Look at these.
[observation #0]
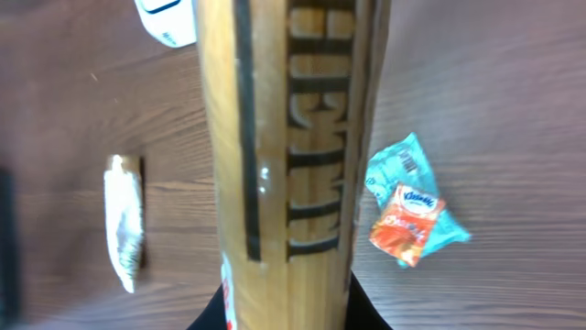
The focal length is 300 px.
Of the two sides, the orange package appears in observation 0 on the right.
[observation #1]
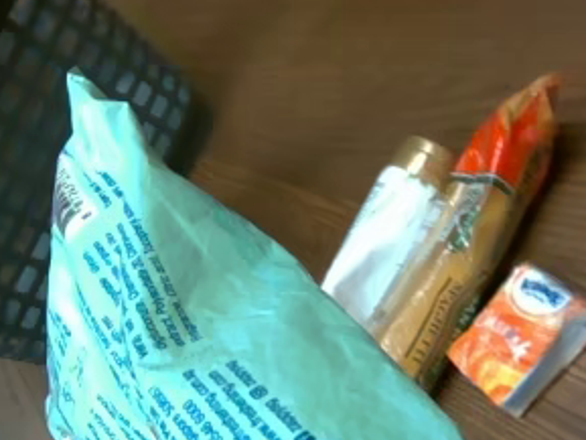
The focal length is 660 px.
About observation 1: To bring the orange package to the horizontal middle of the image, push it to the left.
